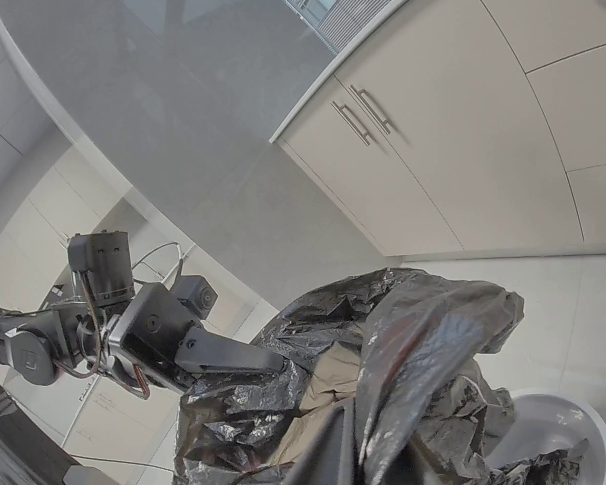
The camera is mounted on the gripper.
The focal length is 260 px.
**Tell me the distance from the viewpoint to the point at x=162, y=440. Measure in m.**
roughly 1.935 m

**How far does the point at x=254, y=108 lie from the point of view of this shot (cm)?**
roughly 94.6 cm

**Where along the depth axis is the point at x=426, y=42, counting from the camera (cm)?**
roughly 39.8 cm

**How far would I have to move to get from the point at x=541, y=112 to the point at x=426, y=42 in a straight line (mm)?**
roughly 253 mm

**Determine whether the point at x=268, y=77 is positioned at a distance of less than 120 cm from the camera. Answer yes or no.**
yes

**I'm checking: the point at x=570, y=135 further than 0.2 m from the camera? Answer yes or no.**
yes

